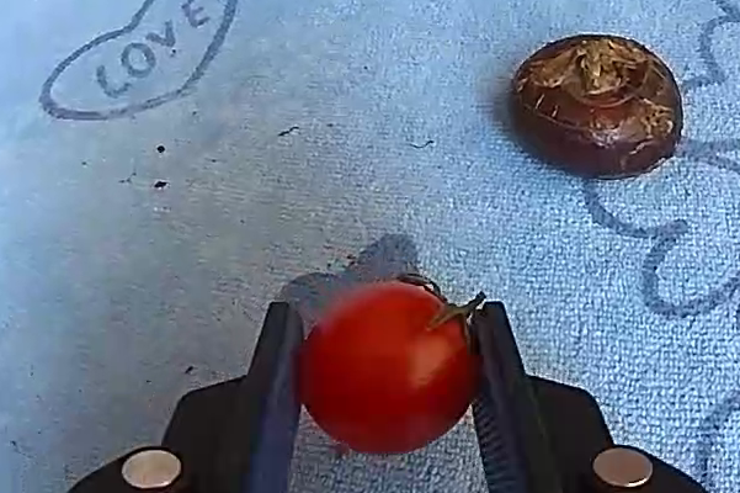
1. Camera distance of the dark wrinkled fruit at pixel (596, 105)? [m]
0.169 metres
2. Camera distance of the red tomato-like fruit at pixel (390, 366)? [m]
0.109 metres
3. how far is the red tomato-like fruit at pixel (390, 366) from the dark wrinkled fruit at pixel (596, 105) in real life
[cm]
8.7 centimetres
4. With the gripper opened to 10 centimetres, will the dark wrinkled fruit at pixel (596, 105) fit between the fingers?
yep
